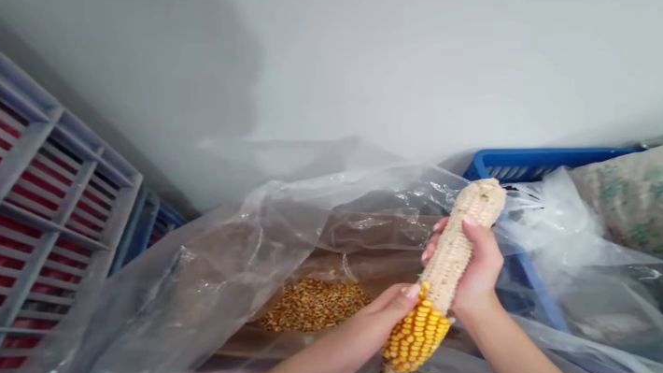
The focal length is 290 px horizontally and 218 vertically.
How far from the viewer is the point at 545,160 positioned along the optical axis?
525mm

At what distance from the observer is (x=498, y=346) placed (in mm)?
184

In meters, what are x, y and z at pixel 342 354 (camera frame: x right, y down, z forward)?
(0.006, 0.151, 0.177)

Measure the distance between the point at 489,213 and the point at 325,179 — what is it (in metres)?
0.158

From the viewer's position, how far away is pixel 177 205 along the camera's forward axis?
692 mm

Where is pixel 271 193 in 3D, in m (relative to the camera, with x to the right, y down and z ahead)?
(-0.051, 0.010, 0.274)

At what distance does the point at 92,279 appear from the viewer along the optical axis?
0.340 m

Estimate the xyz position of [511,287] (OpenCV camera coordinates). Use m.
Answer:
(0.234, 0.170, 0.324)

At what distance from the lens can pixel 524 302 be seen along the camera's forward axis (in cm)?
29.8

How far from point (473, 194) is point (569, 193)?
31.6cm

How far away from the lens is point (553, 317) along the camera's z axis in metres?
0.271

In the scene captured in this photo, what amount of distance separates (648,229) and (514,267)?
210 millimetres

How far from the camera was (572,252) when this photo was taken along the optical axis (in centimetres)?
34.0

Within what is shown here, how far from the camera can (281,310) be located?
0.646 m

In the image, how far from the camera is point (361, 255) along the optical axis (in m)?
0.608
